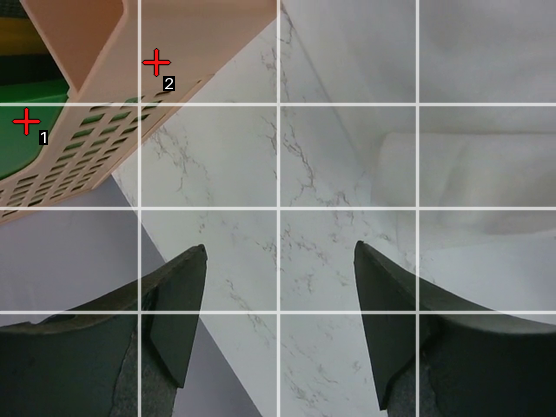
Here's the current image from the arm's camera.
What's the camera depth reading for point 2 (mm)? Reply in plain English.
The camera is 163 millimetres from point 2.
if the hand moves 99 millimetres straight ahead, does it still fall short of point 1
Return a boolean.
false
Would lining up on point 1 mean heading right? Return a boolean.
false
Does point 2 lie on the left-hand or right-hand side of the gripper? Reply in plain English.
That's left.
